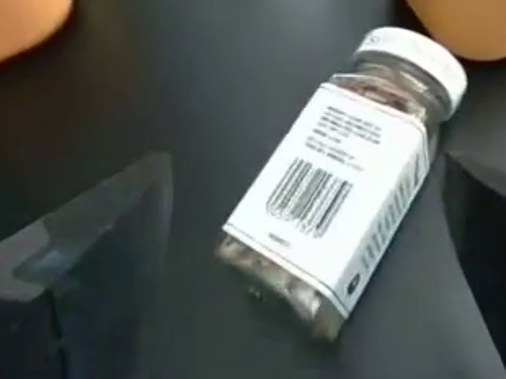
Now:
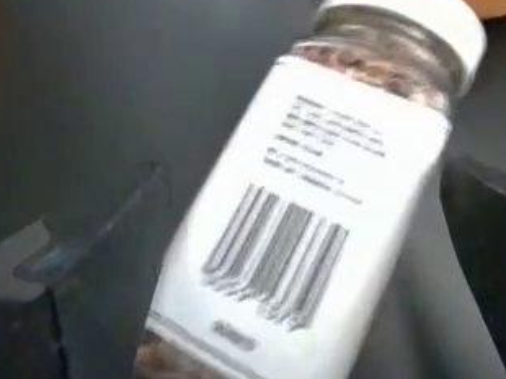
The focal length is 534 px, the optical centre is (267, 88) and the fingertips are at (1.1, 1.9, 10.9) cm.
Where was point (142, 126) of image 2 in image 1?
[239, 132]
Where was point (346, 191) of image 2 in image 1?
[354, 163]
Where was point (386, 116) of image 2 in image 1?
[383, 120]
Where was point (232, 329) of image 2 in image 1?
[277, 237]
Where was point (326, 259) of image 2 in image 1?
[336, 200]
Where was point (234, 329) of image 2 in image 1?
[278, 237]
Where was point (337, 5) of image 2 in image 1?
[363, 50]
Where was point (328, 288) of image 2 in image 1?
[337, 215]
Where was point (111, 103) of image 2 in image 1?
[222, 117]
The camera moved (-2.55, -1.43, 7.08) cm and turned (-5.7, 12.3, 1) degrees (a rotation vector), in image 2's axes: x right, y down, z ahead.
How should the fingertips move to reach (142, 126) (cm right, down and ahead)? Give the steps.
Same point in image 1: (239, 132)
Lens distortion: small
Corrected for the turn = (239, 132) rotated by (5.7, -12.3, -1) degrees = (121, 81)
Shift in y = 81 - 126 = -45 px
Pixels from centre = 81 - 88 = -7 px
Depth = (focal length * move down - pixels from centre * move ahead) / shift = (534 * (-1.43) - (-7) * 7.08) / (-45) = (-763.62 - (-49.56)) / (-45) = -714.06 / (-45) = 15.9 cm
Right of the camera = (x - centre x) * depth / focal length = (142 - 267) * 15.9 / 534 = -3.7 cm
Down from the camera = (y - centre y) * depth / focal length = (126 - 88) * 15.9 / 534 = 1.1 cm
From the fingertips = (right, down, depth) - fingertips = (-3.7, 1.1, 15.9) - (1.1, 1.9, 10.9) = (-4.8, -0.8, 5.0) cm
If I closed now, would that point be between the fingertips? no
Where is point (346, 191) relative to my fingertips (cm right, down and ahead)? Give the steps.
Same point in image 1: (354, 163)
Lens distortion: small
Corrected for the turn = (354, 163) rotated by (5.7, -12.3, -1) degrees = (239, 108)
Shift in x = 239 - 346 = -107 px
Pixels from centre = 239 - 267 = -28 px
Depth = (focal length * move right - pixels from centre * move ahead) / shift = (534 * (-2.55) - (-28) * 7.08) / (-107) = (-1361.7 - (-198.24)) / (-107) = -1163.46 / (-107) = 10.9 cm
Right of the camera = (x - centre x) * depth / focal length = (346 - 267) * 10.9 / 534 = 1.6 cm
Down from the camera = (y - centre y) * depth / focal length = (191 - 88) * 10.9 / 534 = 2.1 cm
From the fingertips = (right, down, depth) - fingertips = (1.6, 2.1, 10.9) - (1.1, 1.9, 10.9) = (0.5, 0.2, 0.0) cm
If I closed now, would that point be between the fingertips? yes
